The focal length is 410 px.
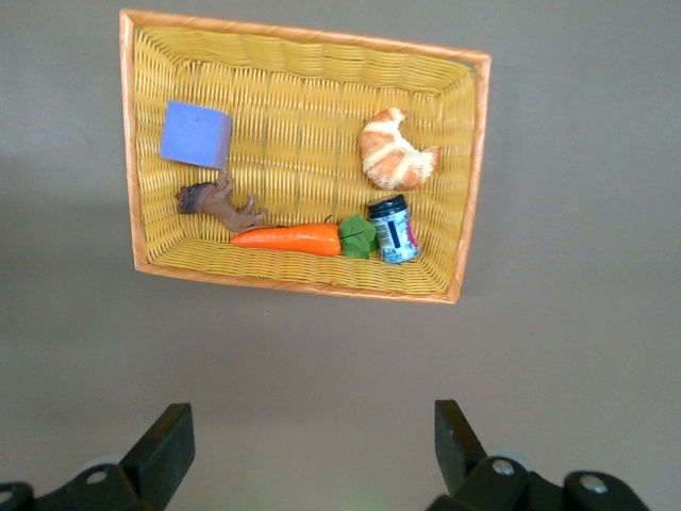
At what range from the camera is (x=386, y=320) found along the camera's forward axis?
1.860 feet

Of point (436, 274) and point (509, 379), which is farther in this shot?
point (509, 379)

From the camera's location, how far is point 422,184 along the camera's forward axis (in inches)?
20.69

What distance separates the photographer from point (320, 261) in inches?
20.75

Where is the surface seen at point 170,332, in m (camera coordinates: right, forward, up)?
(-0.237, 0.565, -0.104)

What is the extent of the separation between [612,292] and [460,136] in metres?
0.313

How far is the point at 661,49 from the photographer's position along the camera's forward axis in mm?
492

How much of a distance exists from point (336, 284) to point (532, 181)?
0.285 meters

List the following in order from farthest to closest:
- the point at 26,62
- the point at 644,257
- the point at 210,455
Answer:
1. the point at 210,455
2. the point at 644,257
3. the point at 26,62

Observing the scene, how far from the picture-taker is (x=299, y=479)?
24.45 inches

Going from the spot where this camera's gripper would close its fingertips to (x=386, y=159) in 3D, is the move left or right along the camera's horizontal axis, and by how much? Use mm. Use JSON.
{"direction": "right", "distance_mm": 62}

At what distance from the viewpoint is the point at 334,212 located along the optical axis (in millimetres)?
529

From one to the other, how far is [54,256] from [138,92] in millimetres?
259

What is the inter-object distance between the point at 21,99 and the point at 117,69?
4.88 inches

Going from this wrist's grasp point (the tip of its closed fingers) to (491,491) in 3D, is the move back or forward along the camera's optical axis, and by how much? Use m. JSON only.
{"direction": "back", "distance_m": 0.070}

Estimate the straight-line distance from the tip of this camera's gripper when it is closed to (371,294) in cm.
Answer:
34.3

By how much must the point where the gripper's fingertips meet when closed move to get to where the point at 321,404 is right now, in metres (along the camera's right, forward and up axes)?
(-0.020, 0.429, -0.152)

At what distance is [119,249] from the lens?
1.767ft

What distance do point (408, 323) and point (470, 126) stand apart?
26.7cm

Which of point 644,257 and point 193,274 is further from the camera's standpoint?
point 644,257

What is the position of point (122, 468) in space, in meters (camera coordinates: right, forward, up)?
(-0.059, 0.109, -0.057)

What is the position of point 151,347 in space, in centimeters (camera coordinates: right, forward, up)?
(-26.6, 56.9, -12.6)

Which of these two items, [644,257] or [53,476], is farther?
[53,476]

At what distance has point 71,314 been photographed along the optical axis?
0.557m

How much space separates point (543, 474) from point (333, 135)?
59.4 cm

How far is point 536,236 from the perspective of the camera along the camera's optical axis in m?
0.545

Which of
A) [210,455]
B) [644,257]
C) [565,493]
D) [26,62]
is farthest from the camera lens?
[210,455]
